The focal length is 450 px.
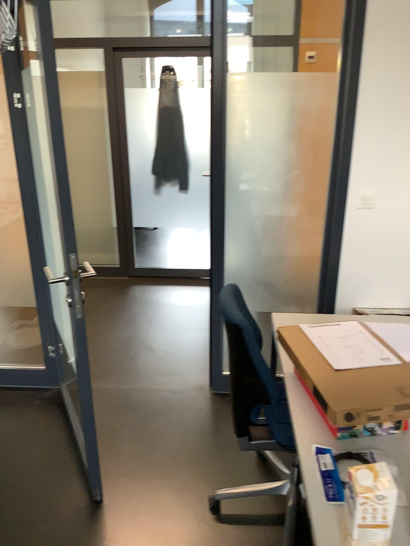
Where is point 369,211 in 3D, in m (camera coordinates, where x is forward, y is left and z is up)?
(2.20, -0.80, 0.27)

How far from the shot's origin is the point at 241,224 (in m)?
2.42

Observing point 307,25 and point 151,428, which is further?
point 307,25

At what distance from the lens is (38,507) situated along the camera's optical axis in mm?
1898

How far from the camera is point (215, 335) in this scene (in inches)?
102

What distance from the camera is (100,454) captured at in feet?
7.19

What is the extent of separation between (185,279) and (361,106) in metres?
2.58

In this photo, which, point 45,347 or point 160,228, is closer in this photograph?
point 45,347

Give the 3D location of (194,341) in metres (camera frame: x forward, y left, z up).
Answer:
(3.28, 0.07, -0.54)

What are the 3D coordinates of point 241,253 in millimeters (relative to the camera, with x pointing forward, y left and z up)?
(2490, -204, 73)

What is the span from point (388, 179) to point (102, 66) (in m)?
2.79

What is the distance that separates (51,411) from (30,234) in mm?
983

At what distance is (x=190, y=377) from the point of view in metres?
2.84

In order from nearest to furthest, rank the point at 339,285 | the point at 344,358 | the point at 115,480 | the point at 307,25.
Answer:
the point at 344,358 → the point at 115,480 → the point at 339,285 → the point at 307,25

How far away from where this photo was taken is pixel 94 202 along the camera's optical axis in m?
4.40

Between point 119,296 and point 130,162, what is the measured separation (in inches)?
48.5

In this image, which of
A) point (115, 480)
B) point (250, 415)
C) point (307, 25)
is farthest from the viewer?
point (307, 25)

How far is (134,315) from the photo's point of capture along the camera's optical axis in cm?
366

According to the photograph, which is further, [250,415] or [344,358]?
[250,415]

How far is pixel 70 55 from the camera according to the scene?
3.93 metres

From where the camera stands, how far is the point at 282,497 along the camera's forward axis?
1.90 metres

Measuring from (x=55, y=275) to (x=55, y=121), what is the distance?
0.53 meters

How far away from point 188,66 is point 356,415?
138 inches
